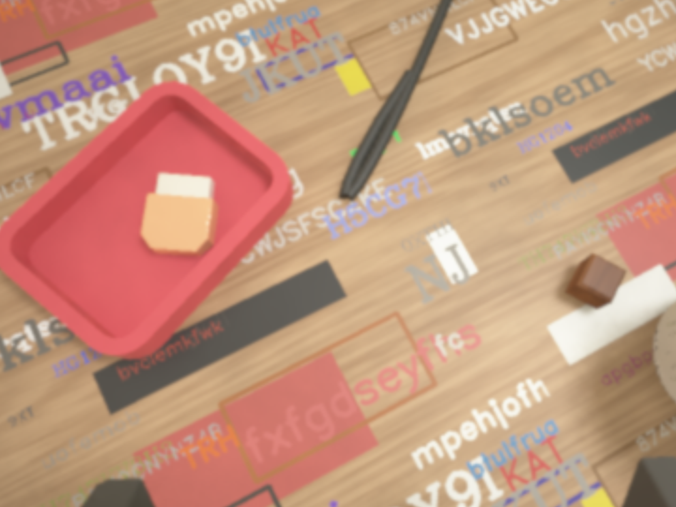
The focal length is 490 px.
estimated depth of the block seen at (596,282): 211 mm
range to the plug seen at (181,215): 240 mm
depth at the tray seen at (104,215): 253 mm
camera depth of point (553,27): 278 mm
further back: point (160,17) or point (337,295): point (160,17)
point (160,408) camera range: 225 mm
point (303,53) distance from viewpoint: 280 mm
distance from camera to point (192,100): 256 mm
